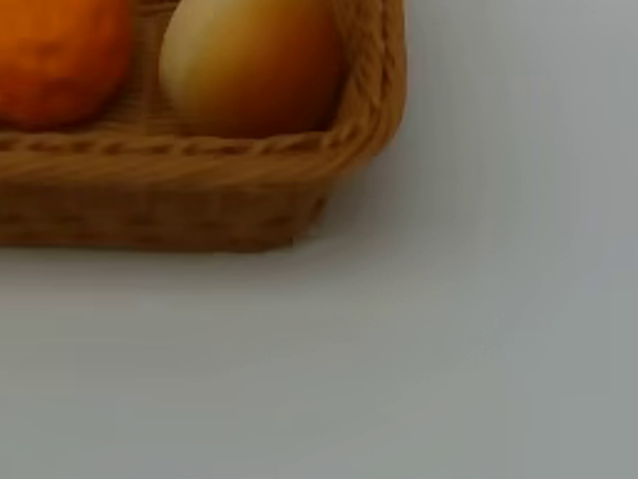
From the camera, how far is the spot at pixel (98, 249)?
About 55.8 centimeters from the camera.
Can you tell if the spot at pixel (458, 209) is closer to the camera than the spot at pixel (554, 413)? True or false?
false
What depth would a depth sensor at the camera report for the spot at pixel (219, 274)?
I'd say 55.2 centimeters.
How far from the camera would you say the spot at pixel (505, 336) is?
About 52.9 centimeters.
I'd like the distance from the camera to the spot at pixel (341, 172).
Roughly 50.4 centimeters.
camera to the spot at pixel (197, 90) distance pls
The camera is 53.9 centimeters from the spot at pixel (197, 90).
